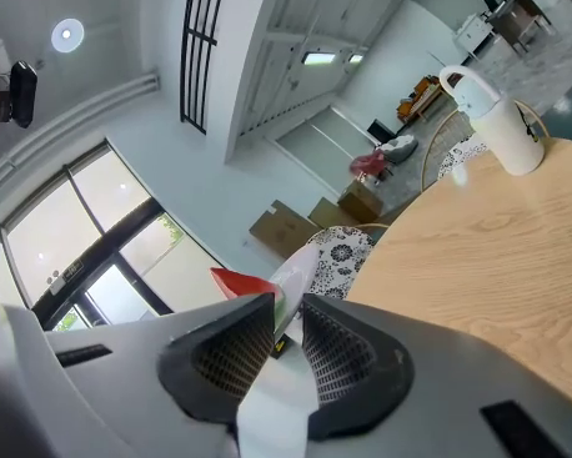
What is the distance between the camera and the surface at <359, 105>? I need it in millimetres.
4834 millimetres
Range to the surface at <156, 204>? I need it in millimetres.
2573 millimetres
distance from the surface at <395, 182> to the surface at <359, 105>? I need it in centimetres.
327.3 centimetres
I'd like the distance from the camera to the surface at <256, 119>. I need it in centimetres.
315.6 centimetres
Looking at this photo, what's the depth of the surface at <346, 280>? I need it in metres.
0.867 metres
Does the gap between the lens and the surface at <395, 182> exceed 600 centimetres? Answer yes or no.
no
